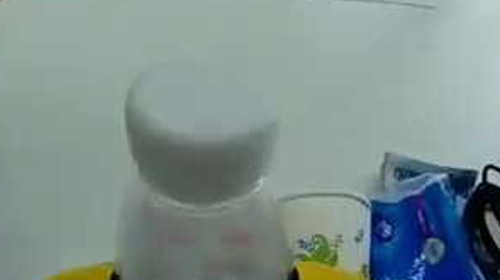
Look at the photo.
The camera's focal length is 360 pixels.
Looking from the camera, where would a wedge on the blue tissue pack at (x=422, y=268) stop it from drifting sideways into the paper cup, right or left?
left
If a detector's box for the paper cup landed squarely on the blue tissue pack, is the box displaced to the left or right of where it belongs?
right
If a photographer sorted just the blue tissue pack and the white cap at (x=200, y=124) into near and far layers, would the blue tissue pack go in the foreground or the background?
the background
Would a camera move just long enough to touch the white cap at (x=200, y=124) be too short to touch the blue tissue pack?
yes
In a Cartesian frame with y pointing up over the image, would subtracting the y of the white cap at (x=200, y=124) from the y of the paper cup give a negative or positive number?
negative
